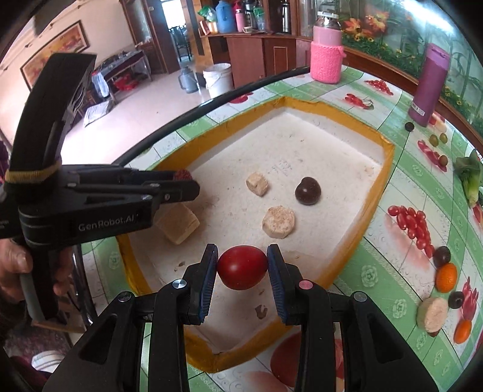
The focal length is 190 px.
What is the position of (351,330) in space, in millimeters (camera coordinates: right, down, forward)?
(45, 53, 52)

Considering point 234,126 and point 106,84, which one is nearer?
point 234,126

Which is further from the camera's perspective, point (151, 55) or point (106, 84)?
point (151, 55)

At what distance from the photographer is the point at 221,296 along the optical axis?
0.144 m

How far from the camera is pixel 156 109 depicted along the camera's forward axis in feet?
6.250

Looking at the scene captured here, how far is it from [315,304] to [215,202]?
152mm

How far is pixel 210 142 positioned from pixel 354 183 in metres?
0.181

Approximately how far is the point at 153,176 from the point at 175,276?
9.6 centimetres

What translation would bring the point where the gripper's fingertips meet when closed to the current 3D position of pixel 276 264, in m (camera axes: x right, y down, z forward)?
(0.019, -0.002, -0.034)

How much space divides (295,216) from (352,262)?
0.244ft

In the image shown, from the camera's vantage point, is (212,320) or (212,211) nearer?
(212,320)

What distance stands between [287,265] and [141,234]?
0.530ft

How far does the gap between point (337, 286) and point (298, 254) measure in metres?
0.049

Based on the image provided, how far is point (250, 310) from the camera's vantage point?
0.439 feet

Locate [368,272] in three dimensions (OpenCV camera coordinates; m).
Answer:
(0.123, 0.068, 0.137)

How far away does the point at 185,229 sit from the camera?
0.525 ft

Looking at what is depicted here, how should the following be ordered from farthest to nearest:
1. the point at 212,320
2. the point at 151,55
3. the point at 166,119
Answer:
the point at 151,55 → the point at 166,119 → the point at 212,320

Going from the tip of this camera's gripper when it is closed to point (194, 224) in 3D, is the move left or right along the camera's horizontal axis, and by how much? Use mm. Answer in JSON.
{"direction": "left", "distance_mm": 42}

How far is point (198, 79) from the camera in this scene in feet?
6.353

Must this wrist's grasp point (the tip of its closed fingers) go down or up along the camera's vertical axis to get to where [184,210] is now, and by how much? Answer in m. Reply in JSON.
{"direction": "up", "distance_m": 0.028}

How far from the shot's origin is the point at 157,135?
10.82 inches

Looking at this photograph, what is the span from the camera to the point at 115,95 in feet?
8.969

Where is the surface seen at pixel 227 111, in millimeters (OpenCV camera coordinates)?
(-21, -156, 294)

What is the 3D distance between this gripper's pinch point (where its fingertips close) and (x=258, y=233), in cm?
4.7

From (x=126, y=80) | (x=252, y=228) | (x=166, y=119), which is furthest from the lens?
(x=126, y=80)

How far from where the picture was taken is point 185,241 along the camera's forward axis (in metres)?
0.176

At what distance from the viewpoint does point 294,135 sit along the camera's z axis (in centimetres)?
24.0
